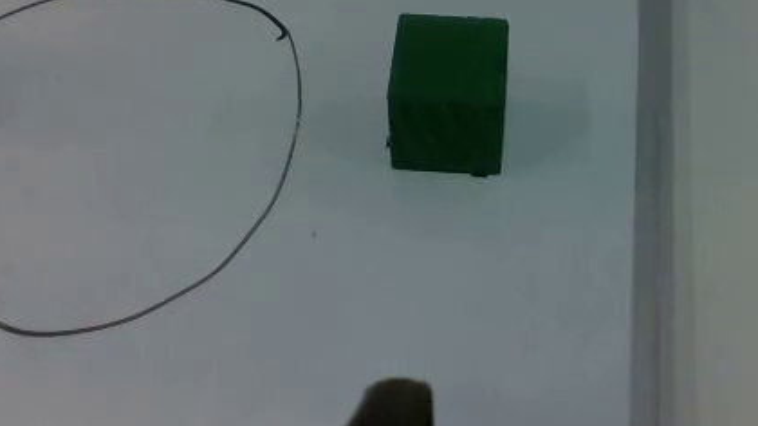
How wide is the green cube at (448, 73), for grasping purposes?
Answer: I'd say 0.05 m.
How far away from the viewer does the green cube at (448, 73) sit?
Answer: 0.45 m from the camera.
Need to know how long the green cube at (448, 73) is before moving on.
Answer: 0.07 m.
